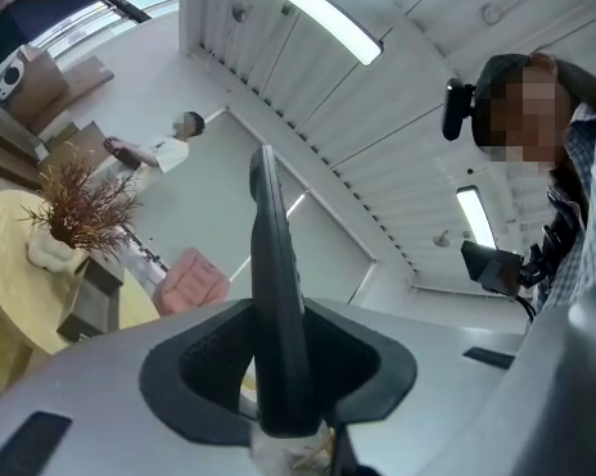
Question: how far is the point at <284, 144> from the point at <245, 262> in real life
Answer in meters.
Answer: About 1.689 meters

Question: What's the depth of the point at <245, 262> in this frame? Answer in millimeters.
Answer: About 2457 millimeters

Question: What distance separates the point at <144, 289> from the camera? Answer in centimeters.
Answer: About 166.8 centimeters

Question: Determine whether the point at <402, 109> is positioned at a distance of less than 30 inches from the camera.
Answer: No

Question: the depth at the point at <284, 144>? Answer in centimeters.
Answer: About 246.7 centimeters

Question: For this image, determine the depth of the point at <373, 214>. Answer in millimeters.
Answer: About 2967 millimeters

